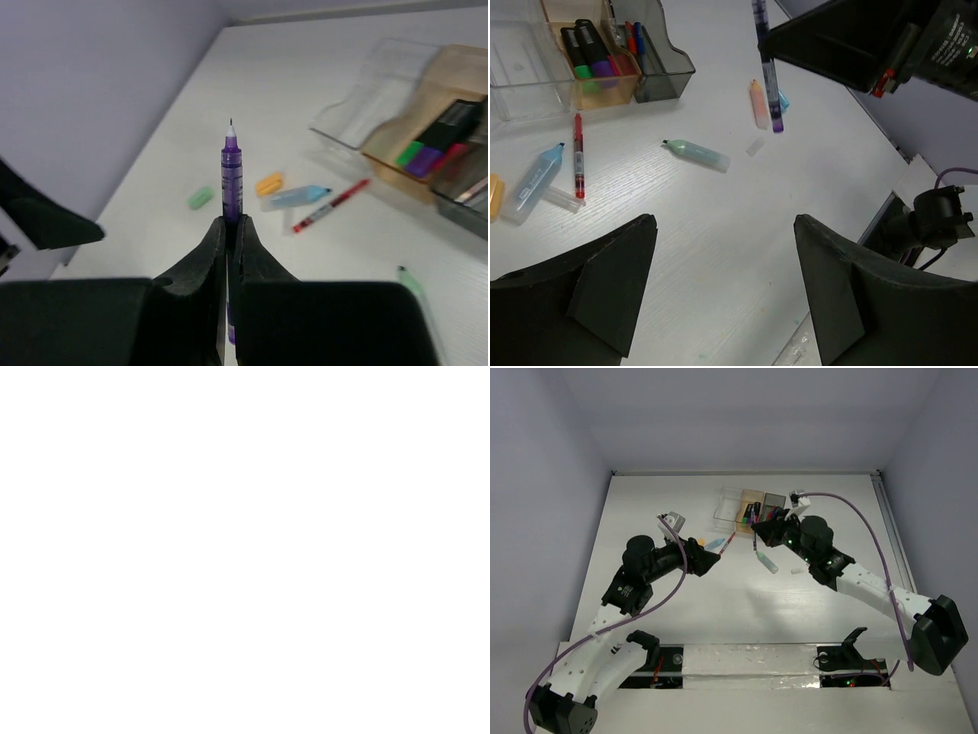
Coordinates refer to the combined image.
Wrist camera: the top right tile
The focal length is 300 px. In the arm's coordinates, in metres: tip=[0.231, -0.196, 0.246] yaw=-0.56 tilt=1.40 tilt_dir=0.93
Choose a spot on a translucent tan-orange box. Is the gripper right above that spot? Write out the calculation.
Translucent tan-orange box: at (605, 92)
Going straight down, the gripper lands at: (641, 292)
Gap right in the picture ≈ -0.087 m
Gap up in the picture ≈ 0.230 m
Picture right, in the arm's axes = (cos(yaw), sin(yaw)) = (cos(-0.56), sin(-0.56)) = (0.847, -0.531)
Picture up, in the arm's axes = (-sin(yaw), cos(yaw)) = (0.531, 0.847)
Move = gap right × picture right + gap up × picture up = -0.087 × (0.847, -0.531) + 0.230 × (0.531, 0.847) = (0.048, 0.241) m
Target = tip + move = (0.231, -0.196) + (0.048, 0.241) = (0.279, 0.045) m
Length of the move = √(0.048² + 0.241²) = 0.246 m
Lined up (within 0.02 m)? 0.246 ≥ 0.02, so no
